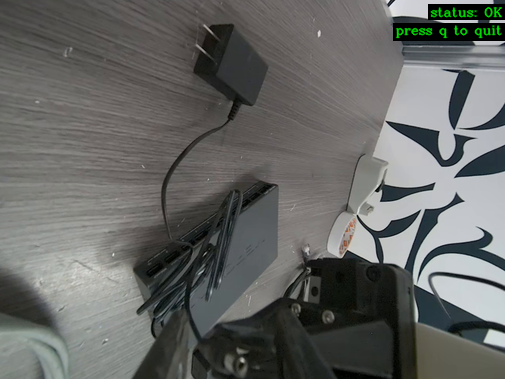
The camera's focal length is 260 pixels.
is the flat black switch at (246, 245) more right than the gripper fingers Yes.
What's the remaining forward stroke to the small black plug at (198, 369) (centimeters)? 11.3
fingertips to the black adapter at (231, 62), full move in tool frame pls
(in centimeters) right: 0.4, up: 7.4 and forward: 13.4
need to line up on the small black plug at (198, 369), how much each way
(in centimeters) left: 3.3 and down: 22.8
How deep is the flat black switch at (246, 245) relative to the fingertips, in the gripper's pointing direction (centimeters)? 14.9
